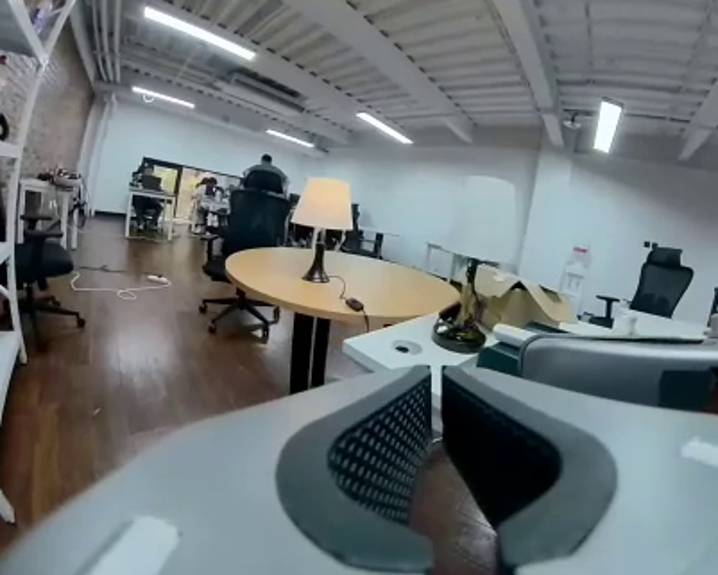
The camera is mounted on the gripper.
Give the depth of the lit lamp at 324,208 relative to the camera. In meters, please. Reply in plain English.
=> The camera is separated from the lit lamp at 324,208 by 0.87 metres.
From where the camera sits, does the surface at 208,138 lie nearer than the surface at 210,88? (yes/no)
=> no
Please report the distance between the lens and the surface at 260,81. In meters, please. Reply in plain English.
=> The distance from the camera to the surface at 260,81 is 3.86 metres.
Check whether the distance from the camera to the surface at 215,122 exceeds 10 metres. (yes/no)
=> no
Compare the depth of the surface at 647,77 and the surface at 584,203. Which is farther? Reply in plain English.
=> When the surface at 647,77 and the surface at 584,203 are compared by camera distance, the farther is the surface at 584,203.
Find the depth of the surface at 274,52. In meters, please. Reply in plain English.
=> Seen from the camera, the surface at 274,52 lies at a depth of 3.02 metres.
If you measured straight from the surface at 274,52 to the lit lamp at 324,208 with a ruler, what would you get? In meters, please. Reply in plain English.
=> Straight-line distance, the surface at 274,52 to the lit lamp at 324,208: 3.86 metres.
need distance the surface at 647,77 to the surface at 260,81
In meters, please. Reply in plain English.
=> The segment joining the surface at 647,77 and the surface at 260,81 has a length of 5.55 metres.
